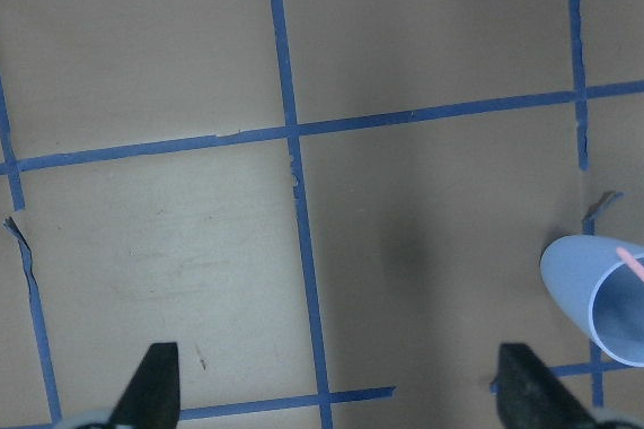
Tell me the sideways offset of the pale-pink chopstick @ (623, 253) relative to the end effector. 8.2 inches right.
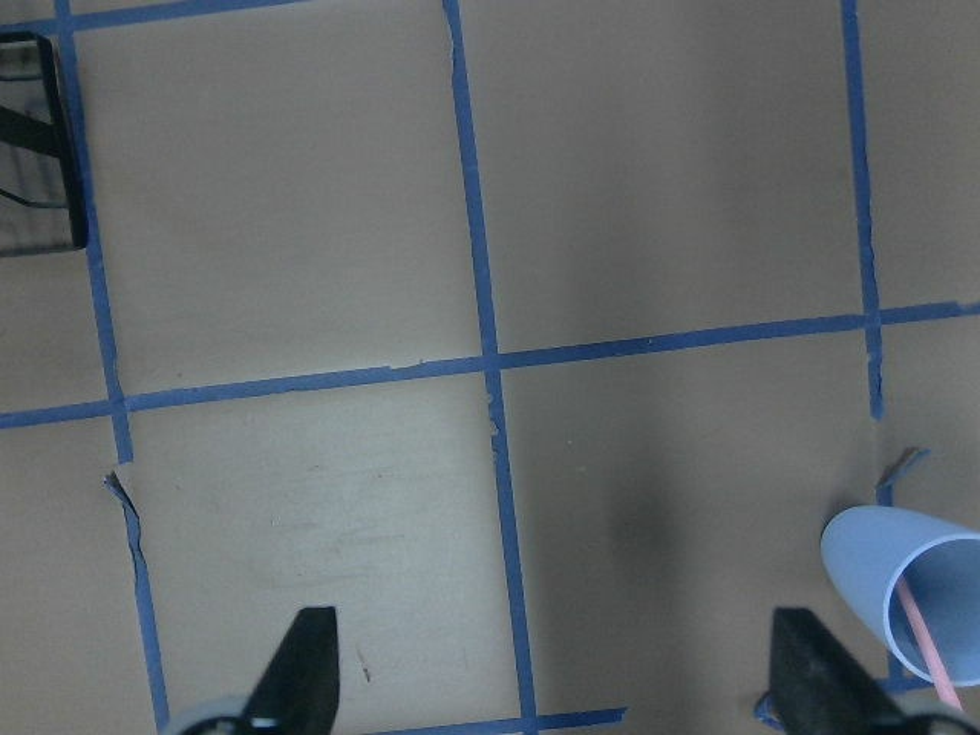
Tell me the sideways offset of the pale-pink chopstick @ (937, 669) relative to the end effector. 8.2 inches right.
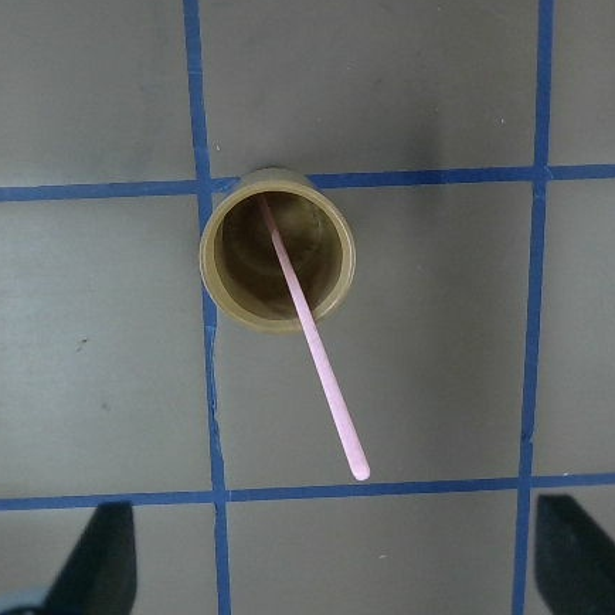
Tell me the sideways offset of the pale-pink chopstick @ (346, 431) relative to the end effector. 0.6 inches right.
